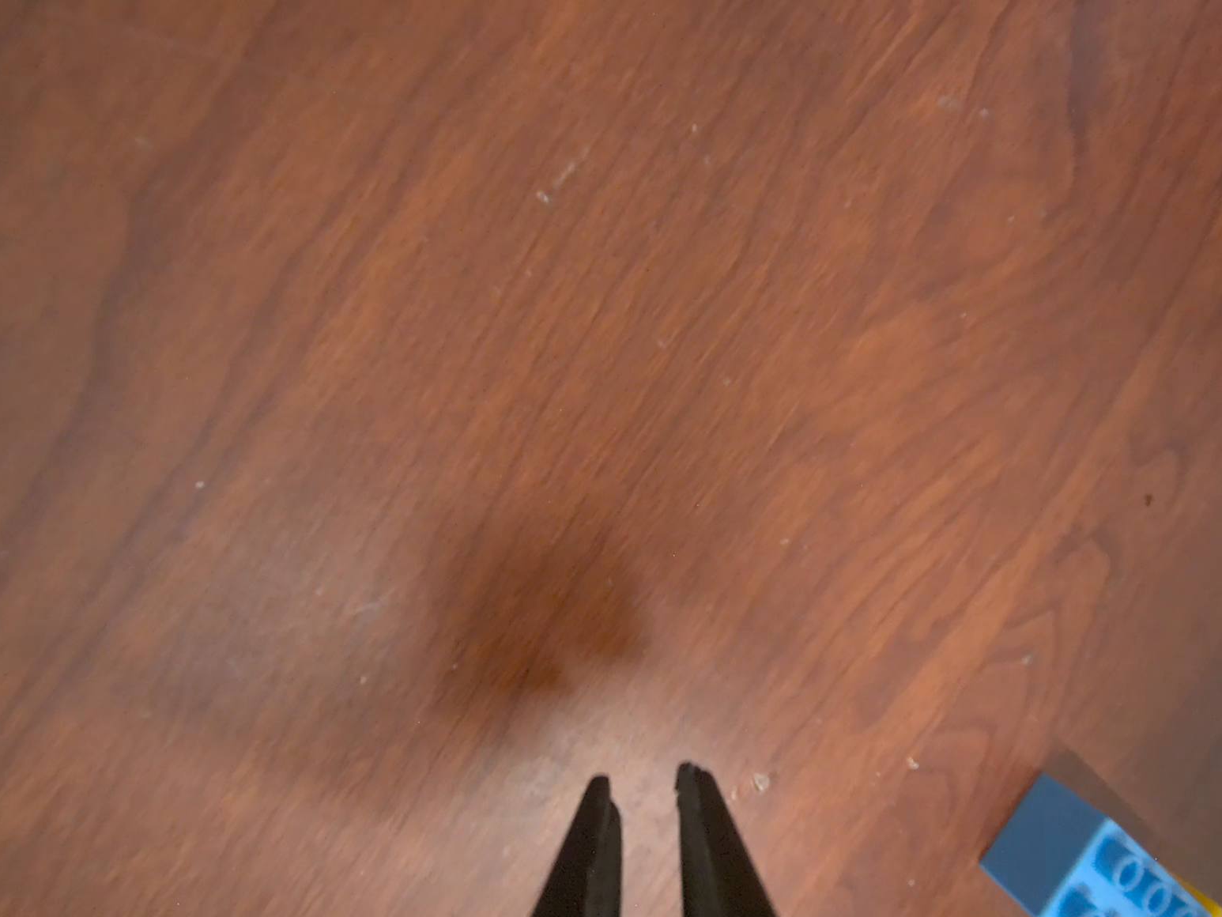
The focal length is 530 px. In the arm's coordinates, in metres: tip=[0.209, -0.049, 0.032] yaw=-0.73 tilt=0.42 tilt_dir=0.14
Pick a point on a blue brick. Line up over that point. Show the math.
Blue brick: pixel (1064, 861)
Where the gripper would land: (632, 714)
Gap right in the picture ≈ 0.111 m
Gap up in the picture ≈ -0.049 m
Picture right, in the arm's axes = (cos(yaw), sin(yaw)) = (cos(-0.73), sin(-0.73)) = (0.745, -0.667)
Picture up, in the arm's axes = (-sin(yaw), cos(yaw)) = (0.667, 0.745)
Move = gap right * picture right + gap up * picture up = 0.111 * (0.745, -0.667) + (-0.049) * (0.667, 0.745) = (0.050, -0.111) m
Goal = tip + move = (0.209, -0.049) + (0.050, -0.111) = (0.259, -0.160) m
Distance to move = sqrt(0.050^2 + (-0.111)^2) = 0.122 m
Lined up before the move (within 0.02 m)? 0.122 >= 0.02, so no
